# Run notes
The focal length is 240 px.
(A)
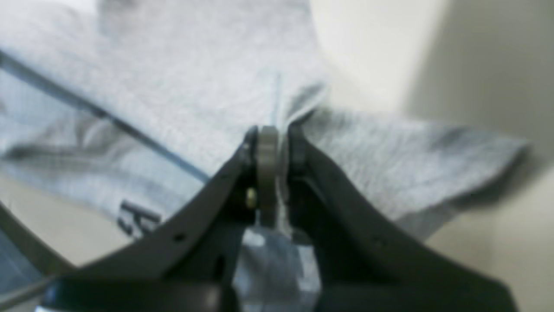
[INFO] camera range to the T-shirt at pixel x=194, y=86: 15.2cm
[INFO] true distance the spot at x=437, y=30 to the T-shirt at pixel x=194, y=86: 14.8cm
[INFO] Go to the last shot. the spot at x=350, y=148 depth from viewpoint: 13.3cm
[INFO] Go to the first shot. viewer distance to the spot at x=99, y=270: 4.8cm
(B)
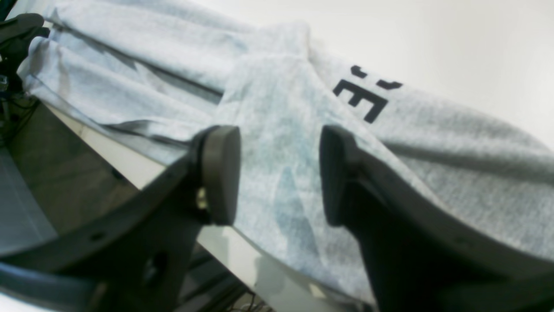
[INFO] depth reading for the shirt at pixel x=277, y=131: 15.9cm
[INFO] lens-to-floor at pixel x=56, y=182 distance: 143.2cm
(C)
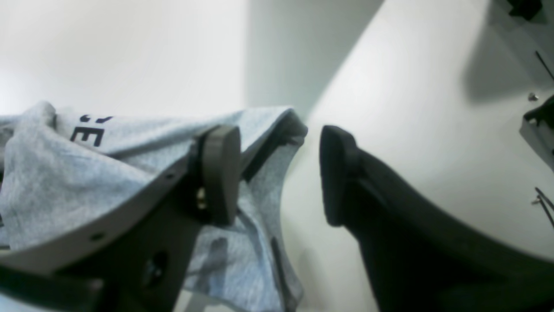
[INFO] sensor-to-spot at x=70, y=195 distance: 21.0cm
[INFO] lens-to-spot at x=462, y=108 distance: 22.6cm
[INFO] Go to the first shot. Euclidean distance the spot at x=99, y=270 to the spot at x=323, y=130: 11.3cm
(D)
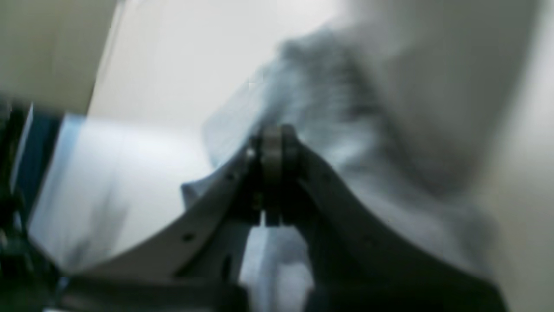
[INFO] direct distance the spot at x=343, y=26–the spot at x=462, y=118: 13.3cm
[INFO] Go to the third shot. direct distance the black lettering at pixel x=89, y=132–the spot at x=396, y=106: 29.3cm
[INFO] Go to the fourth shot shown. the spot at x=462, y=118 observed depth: 15.5cm
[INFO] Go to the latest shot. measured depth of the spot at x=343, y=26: 22.4cm
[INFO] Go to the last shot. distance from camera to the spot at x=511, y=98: 14.3cm
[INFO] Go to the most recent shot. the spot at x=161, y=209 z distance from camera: 32.8cm
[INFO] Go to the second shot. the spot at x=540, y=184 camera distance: 12.1cm
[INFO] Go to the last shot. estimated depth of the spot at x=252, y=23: 30.5cm
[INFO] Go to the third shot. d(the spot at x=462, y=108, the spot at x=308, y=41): 16.4cm
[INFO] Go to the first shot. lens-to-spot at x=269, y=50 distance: 14.2cm
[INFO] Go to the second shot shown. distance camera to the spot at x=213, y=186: 8.3cm
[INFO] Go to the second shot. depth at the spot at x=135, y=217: 6.1cm
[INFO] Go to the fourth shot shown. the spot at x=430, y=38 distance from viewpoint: 17.8cm
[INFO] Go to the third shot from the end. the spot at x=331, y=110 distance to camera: 14.1cm
